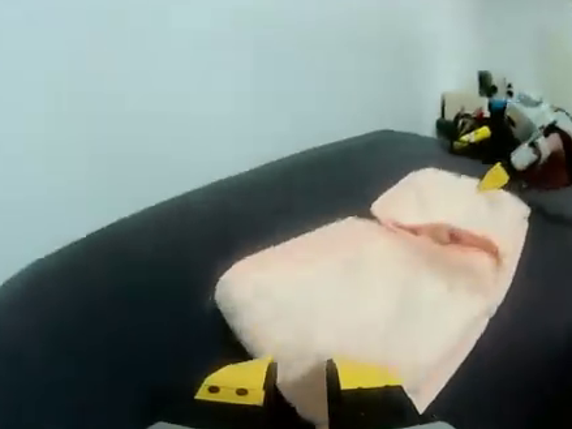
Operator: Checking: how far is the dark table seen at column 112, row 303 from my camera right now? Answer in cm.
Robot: 23.1 cm
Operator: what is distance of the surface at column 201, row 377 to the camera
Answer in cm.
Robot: 15.6 cm
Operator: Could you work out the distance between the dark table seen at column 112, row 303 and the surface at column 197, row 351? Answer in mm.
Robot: 126 mm
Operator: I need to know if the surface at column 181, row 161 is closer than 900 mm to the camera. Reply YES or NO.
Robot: YES
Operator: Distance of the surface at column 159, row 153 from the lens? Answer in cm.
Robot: 43.5 cm
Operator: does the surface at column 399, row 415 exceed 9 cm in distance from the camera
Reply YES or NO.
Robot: NO
